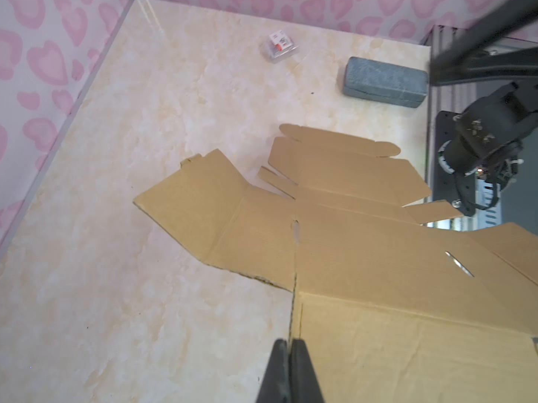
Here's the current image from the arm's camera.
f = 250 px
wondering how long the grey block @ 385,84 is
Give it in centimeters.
I'd say 16.5 cm.
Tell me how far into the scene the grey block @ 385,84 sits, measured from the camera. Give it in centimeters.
Roughly 49.0 cm.
